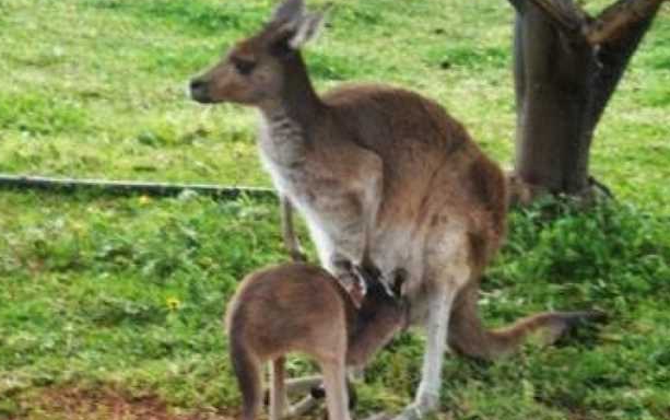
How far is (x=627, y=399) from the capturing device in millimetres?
11642

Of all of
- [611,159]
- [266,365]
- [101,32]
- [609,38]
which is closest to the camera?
[266,365]

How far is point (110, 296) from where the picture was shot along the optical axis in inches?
526

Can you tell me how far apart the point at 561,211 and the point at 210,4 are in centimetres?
1198

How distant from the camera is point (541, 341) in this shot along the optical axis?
12507mm

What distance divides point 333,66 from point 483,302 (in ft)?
33.2

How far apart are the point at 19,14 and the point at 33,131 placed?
724cm

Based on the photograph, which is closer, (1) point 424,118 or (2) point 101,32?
(1) point 424,118

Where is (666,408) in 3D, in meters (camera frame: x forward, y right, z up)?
(11.58, 1.15, -0.69)

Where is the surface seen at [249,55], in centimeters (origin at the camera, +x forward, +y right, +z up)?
(1165, -30, 54)

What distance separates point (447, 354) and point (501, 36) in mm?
15346

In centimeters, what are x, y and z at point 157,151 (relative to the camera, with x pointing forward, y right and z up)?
(1838, -97, 32)

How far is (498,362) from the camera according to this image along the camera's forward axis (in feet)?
39.8

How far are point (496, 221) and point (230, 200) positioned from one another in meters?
4.06

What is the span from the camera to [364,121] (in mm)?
11869

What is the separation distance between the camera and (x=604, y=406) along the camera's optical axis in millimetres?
11641

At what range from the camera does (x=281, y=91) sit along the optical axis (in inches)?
458

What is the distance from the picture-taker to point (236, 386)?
11583 millimetres

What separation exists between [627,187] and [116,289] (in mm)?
5113

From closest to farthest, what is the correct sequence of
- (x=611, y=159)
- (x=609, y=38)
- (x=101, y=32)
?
1. (x=609, y=38)
2. (x=611, y=159)
3. (x=101, y=32)

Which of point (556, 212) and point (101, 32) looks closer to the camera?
point (556, 212)

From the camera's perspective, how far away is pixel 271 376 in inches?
435

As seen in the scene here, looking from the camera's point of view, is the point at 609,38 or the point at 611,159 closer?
the point at 609,38
